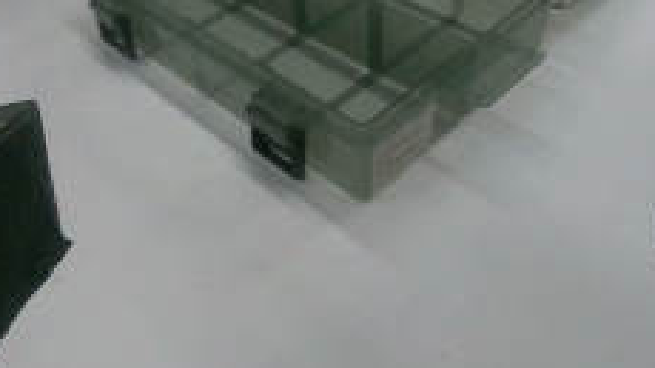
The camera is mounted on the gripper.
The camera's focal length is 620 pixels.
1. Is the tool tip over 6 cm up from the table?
yes
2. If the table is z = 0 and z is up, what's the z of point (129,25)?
It's 2.2 cm up.
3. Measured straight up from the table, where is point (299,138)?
It's 2.4 cm up.
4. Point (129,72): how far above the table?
It's 0.0 cm up.
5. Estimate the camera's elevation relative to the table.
It's 18.0 cm up.
